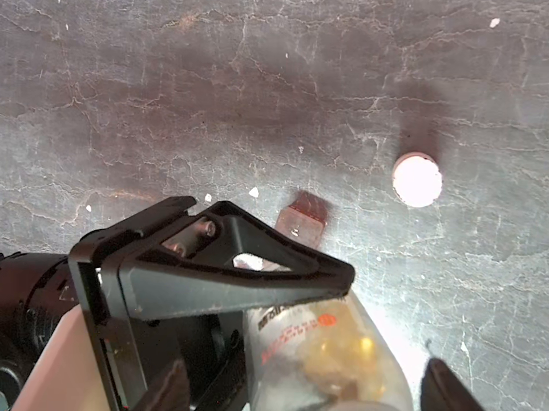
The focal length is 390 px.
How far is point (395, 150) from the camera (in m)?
0.327
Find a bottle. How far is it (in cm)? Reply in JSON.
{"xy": [332, 407], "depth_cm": 10.0}
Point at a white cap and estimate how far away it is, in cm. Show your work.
Location: (416, 174)
Endpoints: (392, 179), (441, 179)
Size in pixels = 441 - 392 = 49 px
Actual size ≈ 3.1 cm
Depth = focal length · actual size / size in pixels = 390 · 3.1 / 49 = 24.7 cm
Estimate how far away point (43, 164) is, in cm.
42.8
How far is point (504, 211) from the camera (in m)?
0.307
